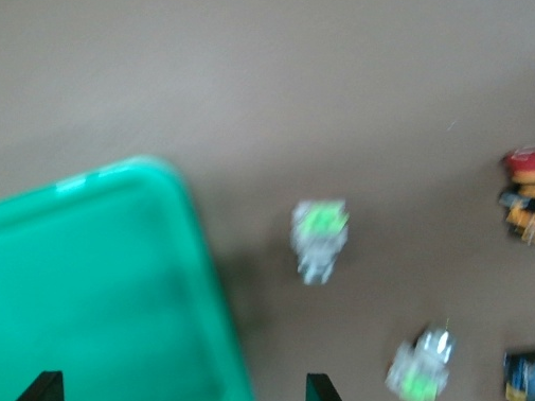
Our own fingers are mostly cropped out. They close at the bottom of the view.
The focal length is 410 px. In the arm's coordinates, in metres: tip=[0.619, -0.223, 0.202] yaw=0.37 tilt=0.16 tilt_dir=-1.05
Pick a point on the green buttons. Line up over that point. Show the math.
Green buttons: at (319, 239)
Going straight down, the gripper lands at: (193, 252)
Gap right in the picture ≈ 0.106 m
Gap up in the picture ≈ 0.004 m
Picture right, in the arm's axes = (cos(yaw), sin(yaw)) = (cos(0.37), sin(0.37)) = (0.932, 0.362)
Picture up, in the arm's axes = (-sin(yaw), cos(yaw)) = (-0.362, 0.932)
Move = gap right * picture right + gap up * picture up = 0.106 * (0.932, 0.362) + 0.004 * (-0.362, 0.932) = (0.097, 0.042) m
New position = tip + move = (0.619, -0.223) + (0.097, 0.042) = (0.716, -0.181) m
Length of the move = sqrt(0.097^2 + 0.042^2) = 0.106 m
Lined up before the move (within 0.02 m)? 0.106 >= 0.02, so no
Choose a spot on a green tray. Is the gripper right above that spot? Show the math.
Green tray: at (60, 317)
Going straight down, the gripper lands at: (193, 252)
Gap right in the picture ≈ -0.123 m
Gap up in the picture ≈ -0.067 m
Picture right, in the arm's axes = (cos(yaw), sin(yaw)) = (cos(0.37), sin(0.37)) = (0.932, 0.362)
Picture up, in the arm's axes = (-sin(yaw), cos(yaw)) = (-0.362, 0.932)
Move = gap right * picture right + gap up * picture up = -0.123 * (0.932, 0.362) + (-0.067) * (-0.362, 0.932) = (-0.090, -0.107) m
New position = tip + move = (0.619, -0.223) + (-0.090, -0.107) = (0.529, -0.330) m
Length of the move = sqrt((-0.090)^2 + (-0.107)^2) = 0.140 m
Lined up (within 0.02 m)? 0.140 >= 0.02, so no
